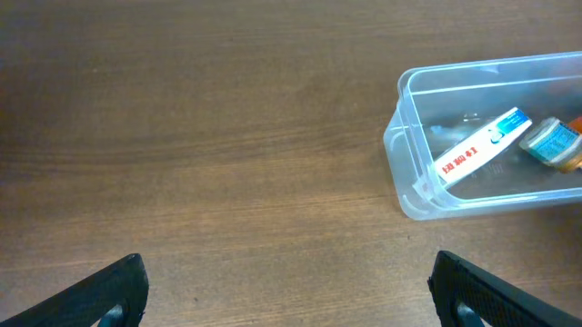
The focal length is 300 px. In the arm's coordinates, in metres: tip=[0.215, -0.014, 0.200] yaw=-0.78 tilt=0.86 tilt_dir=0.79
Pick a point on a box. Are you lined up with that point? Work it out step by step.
Box: at (457, 95)
Going straight down, the gripper lands at: (291, 283)
Offset right in the picture ≈ 0.172 m
Offset up in the picture ≈ 0.182 m
Picture right, in the arm's axes = (cos(yaw), sin(yaw)) = (cos(-0.78), sin(-0.78)) = (0.711, -0.703)
Picture up, in the arm's axes = (-sin(yaw), cos(yaw)) = (0.703, 0.711)
Move = offset right × picture right + offset up × picture up = 0.172 × (0.711, -0.703) + 0.182 × (0.703, 0.711) = (0.250, 0.008) m
New position = tip + move = (0.215, -0.014) + (0.250, 0.008) = (0.465, -0.006) m
Distance to move = √(0.250² + 0.008²) = 0.250 m
Lined up (within 0.02 m)? 0.250 ≥ 0.02, so no
